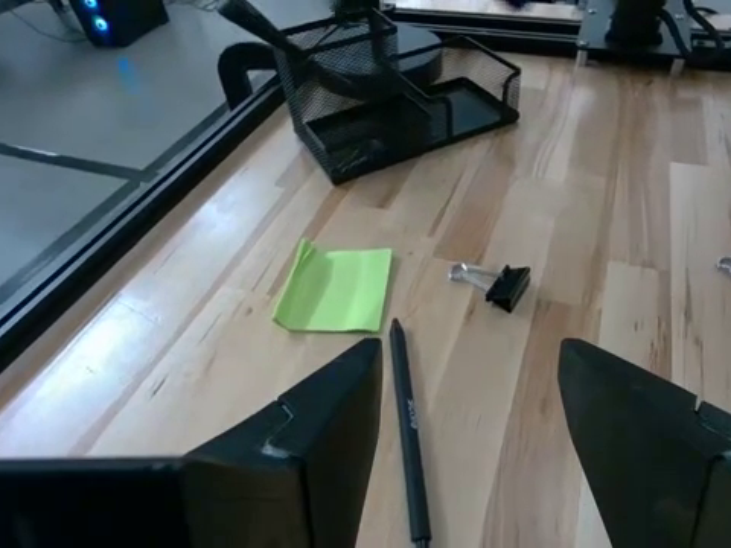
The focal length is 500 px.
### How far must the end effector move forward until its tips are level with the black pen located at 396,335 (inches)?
approx. 7.6 inches

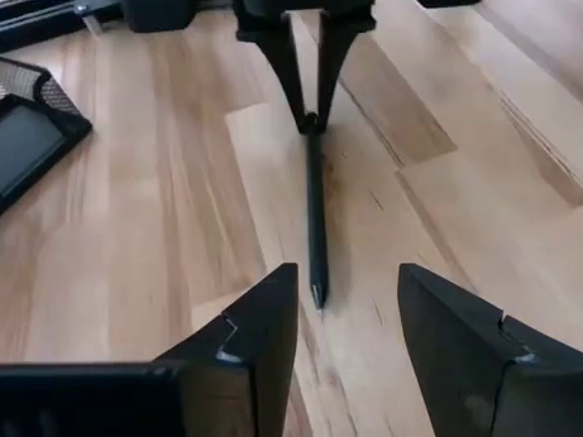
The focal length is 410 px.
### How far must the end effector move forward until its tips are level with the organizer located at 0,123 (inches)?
approx. 9.5 inches

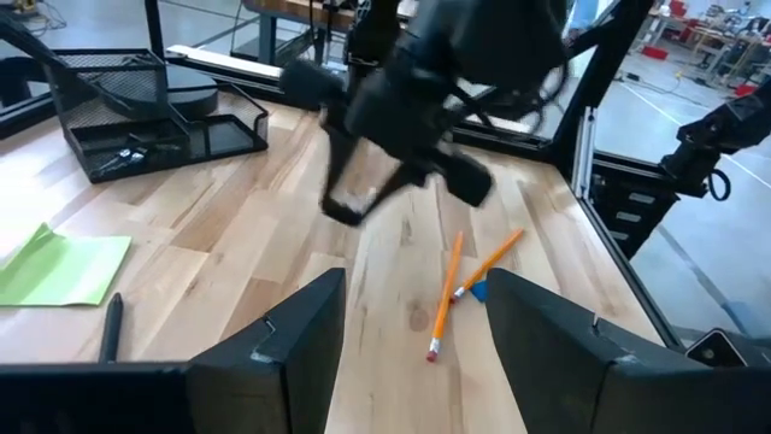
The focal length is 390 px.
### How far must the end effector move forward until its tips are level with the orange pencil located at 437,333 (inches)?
approx. 7.3 inches

